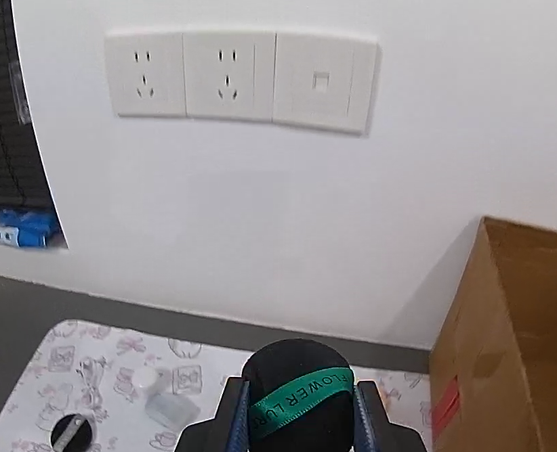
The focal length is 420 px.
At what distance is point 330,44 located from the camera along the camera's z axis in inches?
12.82

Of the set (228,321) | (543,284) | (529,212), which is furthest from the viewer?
(228,321)

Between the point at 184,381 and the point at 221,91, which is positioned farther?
the point at 184,381

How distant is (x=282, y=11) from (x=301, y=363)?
30.3cm

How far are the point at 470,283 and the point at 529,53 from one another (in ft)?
0.75

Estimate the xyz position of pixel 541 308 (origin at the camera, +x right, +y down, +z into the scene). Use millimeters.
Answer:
(316, 90, 424)

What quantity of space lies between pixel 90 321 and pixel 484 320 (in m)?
0.50

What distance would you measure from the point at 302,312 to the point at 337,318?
0.04m

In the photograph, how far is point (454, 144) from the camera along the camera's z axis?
355 millimetres

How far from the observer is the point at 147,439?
15.84 inches

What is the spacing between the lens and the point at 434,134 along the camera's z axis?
0.35 metres

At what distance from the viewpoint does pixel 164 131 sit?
0.41 meters

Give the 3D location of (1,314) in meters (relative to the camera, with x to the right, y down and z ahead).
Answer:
(-0.441, 0.123, 0.545)

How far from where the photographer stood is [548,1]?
0.841 ft

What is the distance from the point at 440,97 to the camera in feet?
1.09

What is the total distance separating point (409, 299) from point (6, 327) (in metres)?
0.58

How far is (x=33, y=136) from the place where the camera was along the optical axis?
492 mm

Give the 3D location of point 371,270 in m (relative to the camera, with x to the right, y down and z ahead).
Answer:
(0.104, 0.049, 0.458)

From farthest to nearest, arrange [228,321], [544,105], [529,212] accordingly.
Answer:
[228,321] > [529,212] > [544,105]

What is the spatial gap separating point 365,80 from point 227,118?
0.13 metres

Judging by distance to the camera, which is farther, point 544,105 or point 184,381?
point 184,381

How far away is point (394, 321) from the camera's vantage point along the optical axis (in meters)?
0.50

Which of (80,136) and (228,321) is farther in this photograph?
(228,321)
